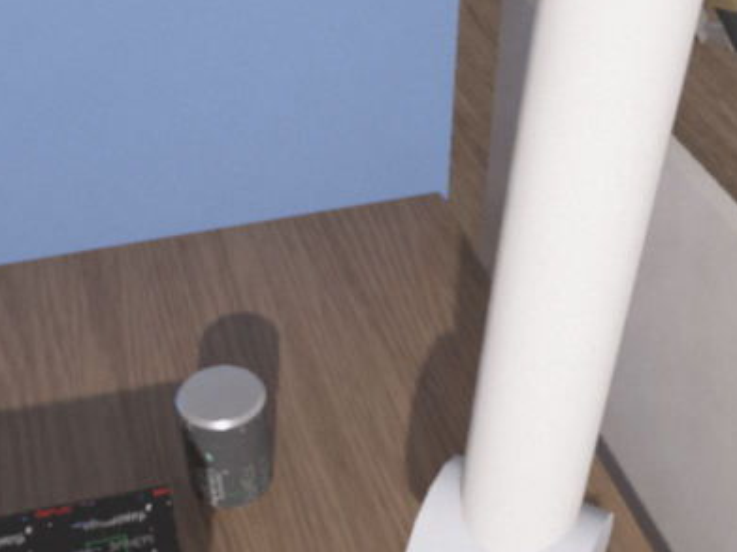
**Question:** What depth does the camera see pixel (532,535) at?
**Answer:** 665 mm

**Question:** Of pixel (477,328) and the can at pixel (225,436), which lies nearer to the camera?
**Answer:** the can at pixel (225,436)

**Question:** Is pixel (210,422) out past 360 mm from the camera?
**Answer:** yes

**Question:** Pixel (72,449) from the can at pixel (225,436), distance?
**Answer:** 197 mm

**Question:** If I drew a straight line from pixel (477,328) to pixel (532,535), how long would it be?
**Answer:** 483 mm

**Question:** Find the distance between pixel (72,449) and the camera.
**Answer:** 1007 mm

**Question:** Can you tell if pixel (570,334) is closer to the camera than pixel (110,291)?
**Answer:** yes

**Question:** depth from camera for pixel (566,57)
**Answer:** 520 mm

